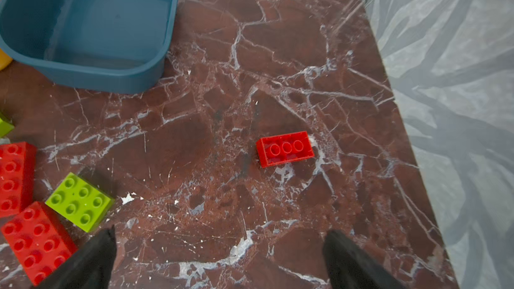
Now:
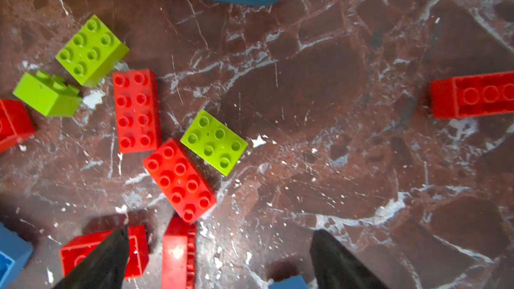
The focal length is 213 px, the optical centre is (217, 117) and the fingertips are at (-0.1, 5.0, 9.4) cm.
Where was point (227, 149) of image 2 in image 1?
[89, 205]
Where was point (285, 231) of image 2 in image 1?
[150, 285]
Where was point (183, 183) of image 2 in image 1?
[40, 245]
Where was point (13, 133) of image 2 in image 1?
out of view
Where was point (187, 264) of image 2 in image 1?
out of view
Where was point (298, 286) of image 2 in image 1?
out of view
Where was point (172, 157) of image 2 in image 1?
[32, 219]
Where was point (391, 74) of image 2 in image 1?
[231, 138]
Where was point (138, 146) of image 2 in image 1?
out of view
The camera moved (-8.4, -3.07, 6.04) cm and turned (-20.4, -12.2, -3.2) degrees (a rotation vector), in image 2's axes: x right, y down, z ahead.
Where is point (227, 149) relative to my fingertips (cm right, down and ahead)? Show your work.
Match in image 1: (89, 205)
Lens distortion: small
With the camera's turn undone = (89, 205) rotated by (20.4, 12.2, 3.2) degrees = (149, 116)
Shift in x = 149 − 227 = -78 px
Pixels from centre = 149 − 217 = -68 px
Depth = (focal length × move right − pixels from centre × move ahead) / shift = (213 × (-8.4) − (-68) × 6.04) / (-78) = (-1789.2 − (-410.72)) / (-78) = -1378.48 / (-78) = 17.7 cm
Right of the camera ≈ 0.9 cm
Down from the camera ≈ 2.4 cm
From the fingertips = (right, down, depth) − fingertips = (0.9, 2.4, 17.7) − (-0.1, 5.0, 9.4) = (1.0, -2.6, 8.3) cm
Between the fingers? no
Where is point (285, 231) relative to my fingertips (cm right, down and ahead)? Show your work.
Match in image 1: (150, 285)
Lens distortion: small
With the camera's turn undone = (150, 285) rotated by (20.4, 12.2, 3.2) degrees = (199, 180)
Shift in x = 199 − 285 = -86 px
Pixels from centre = 199 − 217 = -18 px
Depth = (focal length × move right − pixels from centre × move ahead) / shift = (213 × (-8.4) − (-18) × 6.04) / (-86) = (-1789.2 − (-108.72)) / (-86) = -1680.48 / (-86) = 19.5 cm
Right of the camera ≈ 6.3 cm
Down from the camera ≈ 9.8 cm
From the fingertips = (right, down, depth) − fingertips = (6.3, 9.8, 19.5) − (-0.1, 5.0, 9.4) = (6.4, 4.8, 10.1) cm
Between the fingers? no
